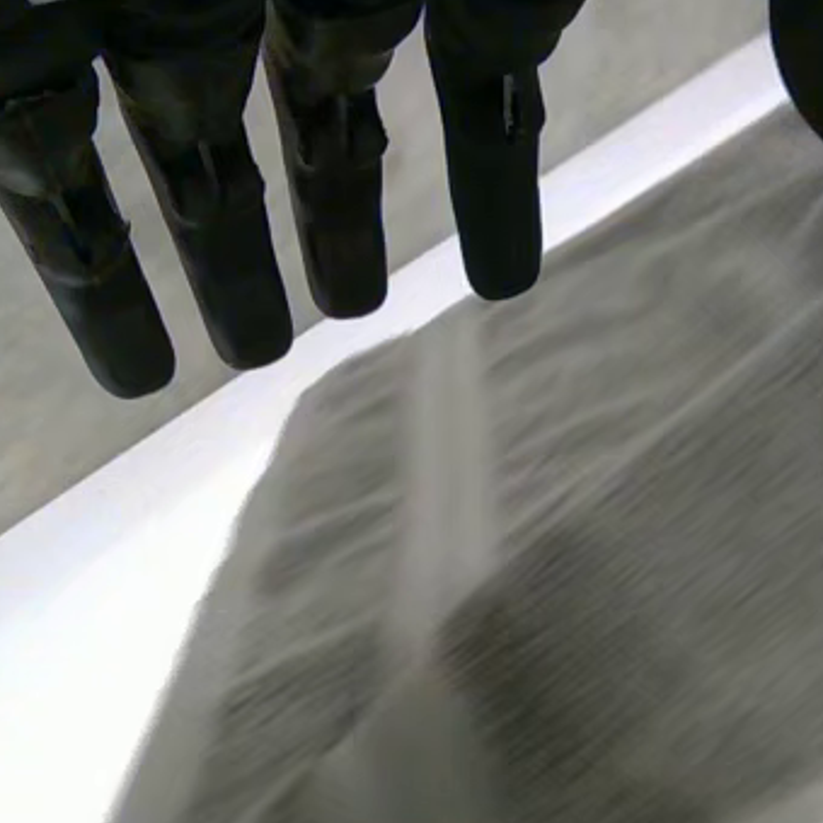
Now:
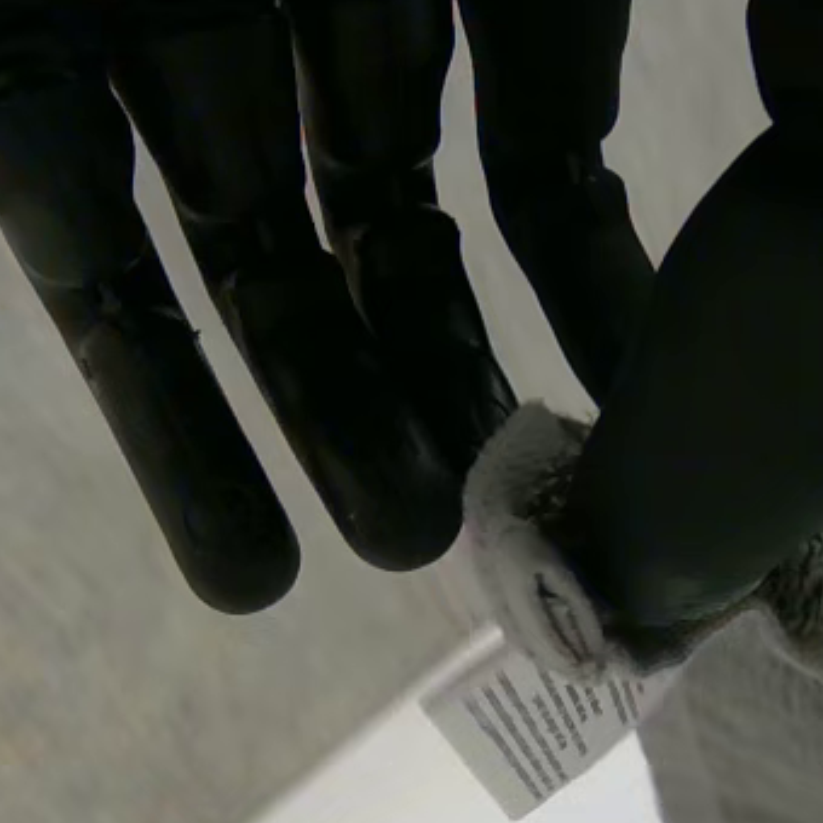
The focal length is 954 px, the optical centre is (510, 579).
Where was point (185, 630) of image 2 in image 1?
out of view
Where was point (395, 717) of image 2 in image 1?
[85, 486]
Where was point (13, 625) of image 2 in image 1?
out of view
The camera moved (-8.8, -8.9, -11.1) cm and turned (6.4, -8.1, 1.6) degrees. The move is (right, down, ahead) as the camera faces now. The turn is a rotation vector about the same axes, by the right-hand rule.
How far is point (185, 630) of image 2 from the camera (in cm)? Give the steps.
In image 1: out of view, so can't triangulate
Depth by eye ≈ 66.3 cm
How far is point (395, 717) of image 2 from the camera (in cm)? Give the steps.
In image 1: (85, 486)
Lens distortion: small
Corrected for the turn = (85, 486) rotated by (-6.4, 8.1, -1.6) degrees = (239, 604)
Parallax in x = 239 - 395 = -156 px
Pixels from centre = 239 - 510 = -271 px
Depth = (focal length × move right - pixels from centre × move ahead) / parallax = (954 × (-8.8) - (-271) × (-11.1)) / (-156) = (-8395.2 - 3008.1) / (-156) = -11403.3 / (-156) = 73.1 cm
